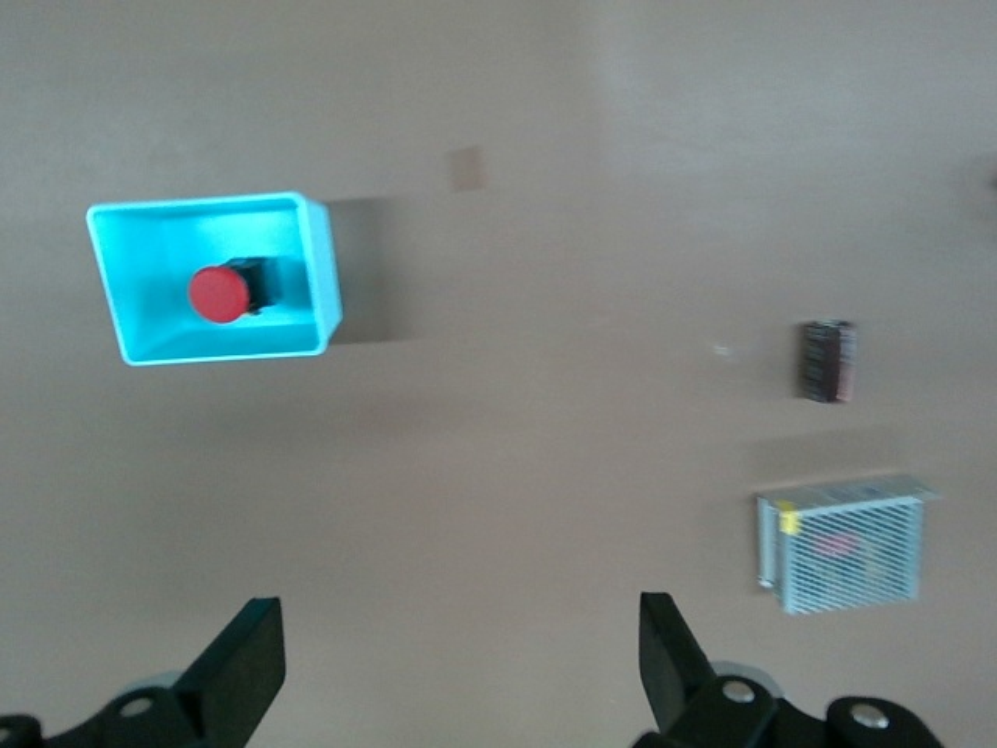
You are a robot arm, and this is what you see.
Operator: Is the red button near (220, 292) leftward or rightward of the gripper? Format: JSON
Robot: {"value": "left"}
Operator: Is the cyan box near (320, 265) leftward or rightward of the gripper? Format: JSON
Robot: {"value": "left"}
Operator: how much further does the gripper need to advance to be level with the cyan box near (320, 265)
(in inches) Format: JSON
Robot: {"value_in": 10.5}
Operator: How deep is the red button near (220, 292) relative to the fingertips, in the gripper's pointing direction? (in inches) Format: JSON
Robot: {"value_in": 9.6}
